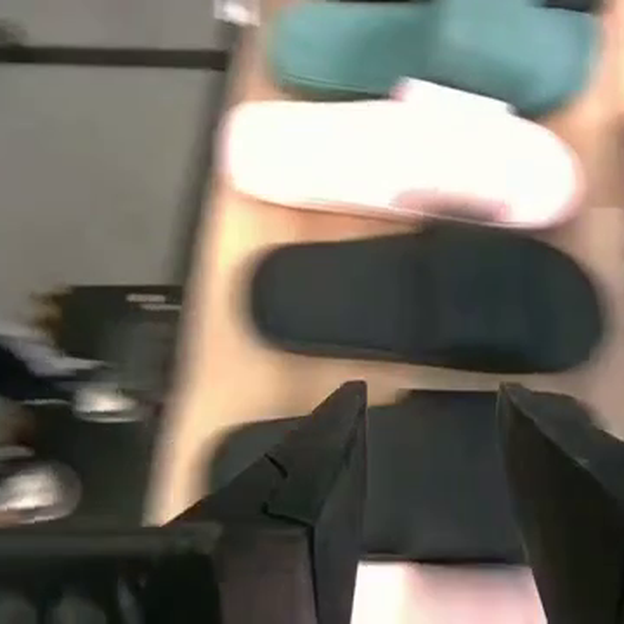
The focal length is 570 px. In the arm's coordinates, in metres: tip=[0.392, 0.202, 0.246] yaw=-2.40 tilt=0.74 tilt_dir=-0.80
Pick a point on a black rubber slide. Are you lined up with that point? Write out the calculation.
Black rubber slide: pixel (467, 297)
Spot straight below the gripper: (419, 490)
Error right in the picture ≈ 0.032 m
Error up in the picture ≈ 0.117 m
Picture right, in the arm's axes = (cos(yaw), sin(yaw)) = (cos(-2.40), sin(-2.40)) = (-0.737, -0.675)
Picture up, in the arm's axes = (-sin(yaw), cos(yaw)) = (0.675, -0.737)
Move = error right * picture right + error up * picture up = 0.032 * (-0.737, -0.675) + 0.117 * (0.675, -0.737) = (0.055, -0.108) m
New position = tip + move = (0.392, 0.202) + (0.055, -0.108) = (0.447, 0.094) m
Length of the move = sqrt(0.055^2 + (-0.108)^2) = 0.121 m
Lined up (within 0.02 m)? 0.121 >= 0.02, so no
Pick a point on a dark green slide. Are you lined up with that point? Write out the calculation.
Dark green slide: pixel (501, 49)
Spot straight below the gripper: (419, 490)
Error right in the picture ≈ 0.064 m
Error up in the picture ≈ 0.307 m
Picture right, in the arm's axes = (cos(yaw), sin(yaw)) = (cos(-2.40), sin(-2.40)) = (-0.737, -0.675)
Picture up, in the arm's axes = (-sin(yaw), cos(yaw)) = (0.675, -0.737)
Move = error right * picture right + error up * picture up = 0.064 * (-0.737, -0.675) + 0.307 * (0.675, -0.737) = (0.160, -0.269) m
New position = tip + move = (0.392, 0.202) + (0.160, -0.269) = (0.552, -0.067) m
Length of the move = sqrt(0.160^2 + (-0.269)^2) = 0.313 m
Lined up (within 0.02 m)? 0.313 >= 0.02, so no
